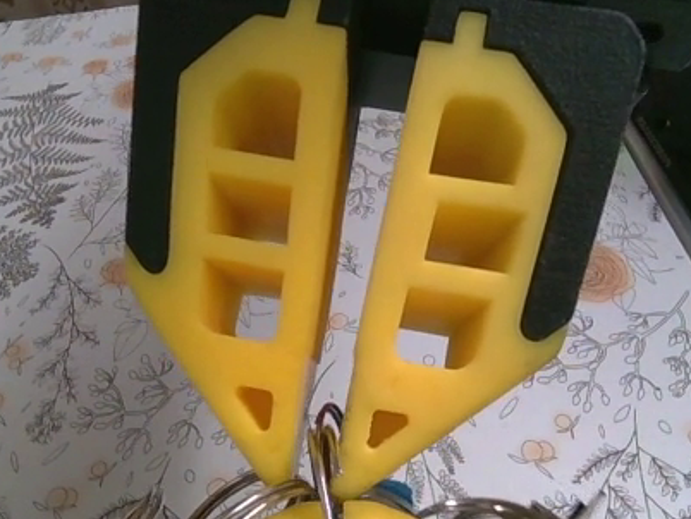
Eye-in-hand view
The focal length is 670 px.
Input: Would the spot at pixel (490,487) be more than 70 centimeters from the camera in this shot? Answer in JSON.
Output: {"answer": false}
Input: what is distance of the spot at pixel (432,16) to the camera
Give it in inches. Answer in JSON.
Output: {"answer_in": 3.2}
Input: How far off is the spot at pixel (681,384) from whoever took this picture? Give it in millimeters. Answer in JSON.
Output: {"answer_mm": 296}
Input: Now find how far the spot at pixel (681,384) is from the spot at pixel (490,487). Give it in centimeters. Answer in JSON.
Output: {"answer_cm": 10.0}
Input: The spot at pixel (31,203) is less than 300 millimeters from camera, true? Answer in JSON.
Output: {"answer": false}
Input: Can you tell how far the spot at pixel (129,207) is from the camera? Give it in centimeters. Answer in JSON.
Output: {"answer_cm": 8.7}
